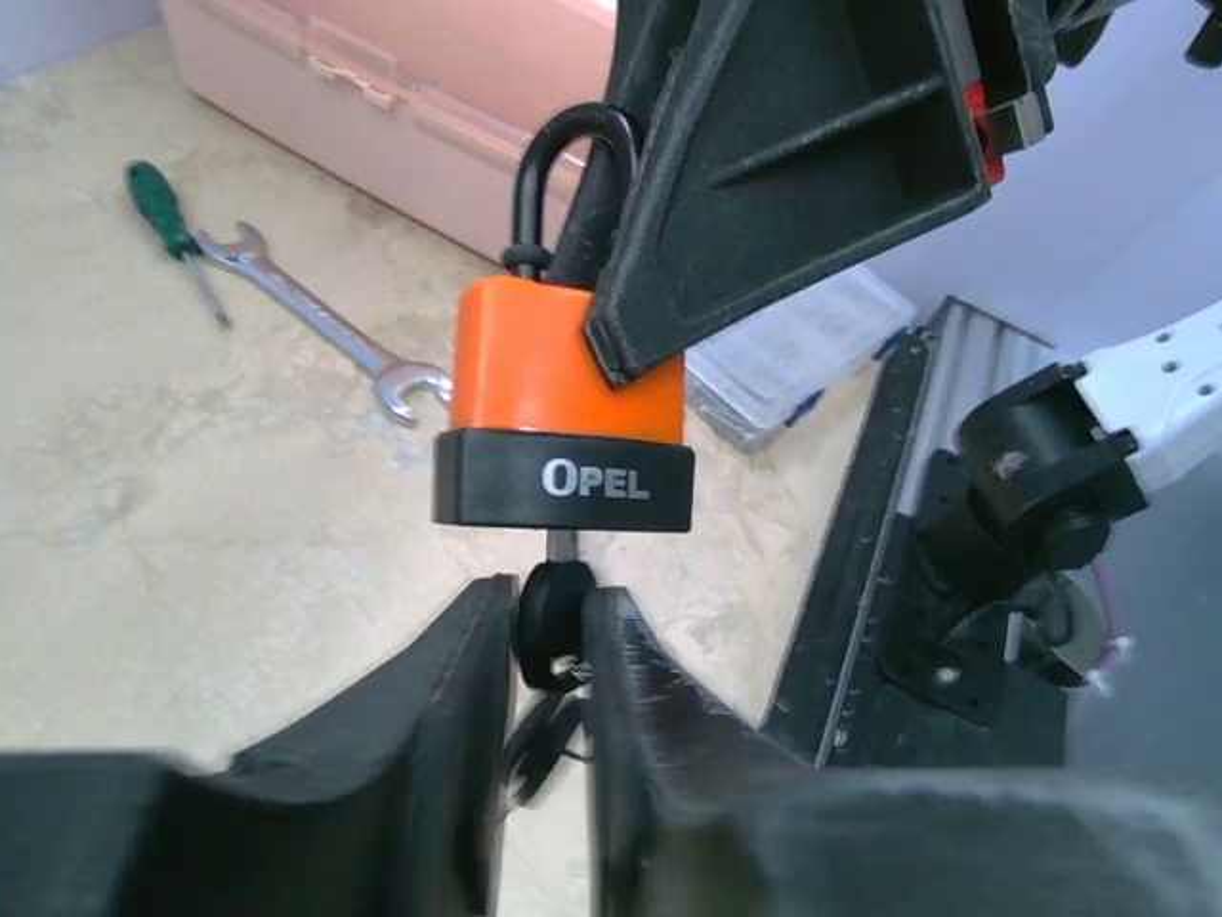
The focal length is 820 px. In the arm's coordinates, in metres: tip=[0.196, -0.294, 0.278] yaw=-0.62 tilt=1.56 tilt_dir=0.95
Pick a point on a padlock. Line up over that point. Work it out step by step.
Padlock: at (560, 453)
Where the gripper would land: (549, 600)
Offset right in the image ≈ -0.003 m
Offset up in the image ≈ 0.010 m
Image right, in the arm's axes = (cos(yaw), sin(yaw)) = (cos(-0.62), sin(-0.62)) = (0.814, -0.581)
Image up, in the arm's axes = (-sin(yaw), cos(yaw)) = (0.581, 0.814)
Move = offset right · image right + offset up · image up = -0.003 · (0.814, -0.581) + 0.010 · (0.581, 0.814) = (0.003, 0.010) m
New position = tip + move = (0.196, -0.294) + (0.003, 0.010) = (0.199, -0.284) m
Length of the move = √(0.003² + 0.010²) = 0.010 m
Lined up already (within 0.02 m)? 0.010 < 0.02, so yes
